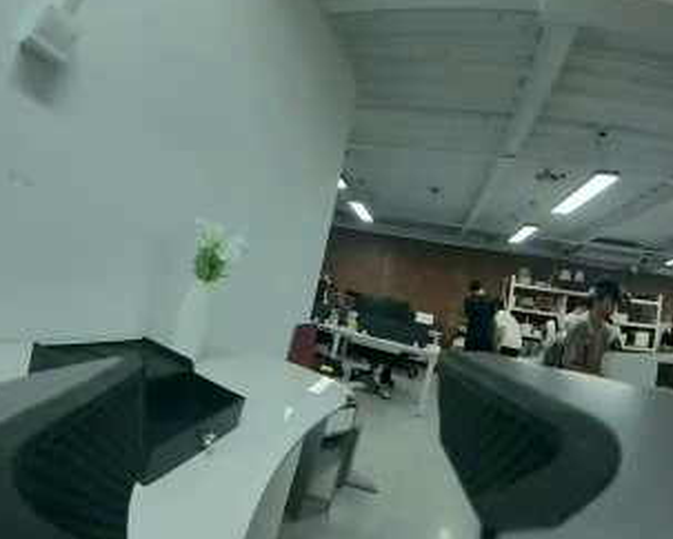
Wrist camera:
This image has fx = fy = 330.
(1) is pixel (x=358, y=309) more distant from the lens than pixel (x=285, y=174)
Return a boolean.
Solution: True
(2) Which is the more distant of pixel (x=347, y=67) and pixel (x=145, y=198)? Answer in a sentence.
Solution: The farther one is pixel (x=347, y=67).
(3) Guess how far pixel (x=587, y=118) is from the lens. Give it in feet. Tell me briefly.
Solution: Roughly 7.6 feet.
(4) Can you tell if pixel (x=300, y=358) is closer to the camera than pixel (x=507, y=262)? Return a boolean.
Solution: True
